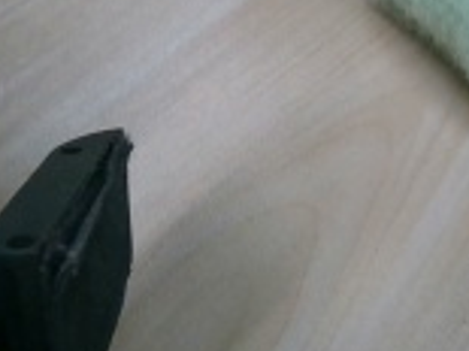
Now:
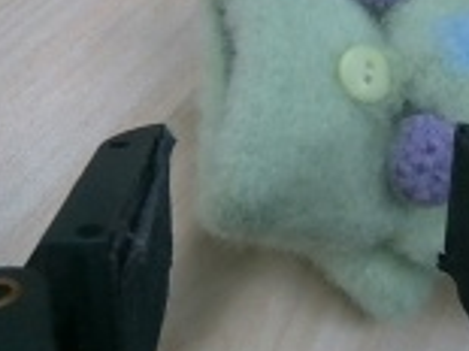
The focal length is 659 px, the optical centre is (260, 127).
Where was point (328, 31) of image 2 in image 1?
moved
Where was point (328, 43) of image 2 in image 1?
moved
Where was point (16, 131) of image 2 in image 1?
out of view
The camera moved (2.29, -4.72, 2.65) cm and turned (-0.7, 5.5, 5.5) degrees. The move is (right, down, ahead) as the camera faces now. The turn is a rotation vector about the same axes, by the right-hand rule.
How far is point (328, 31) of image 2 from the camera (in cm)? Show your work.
Same point in image 1: it moved, so can't triangulate
Estimated depth ≈ 12.8 cm
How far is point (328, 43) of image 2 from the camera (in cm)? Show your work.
Same point in image 1: it moved, so can't triangulate
Estimated depth ≈ 12.7 cm
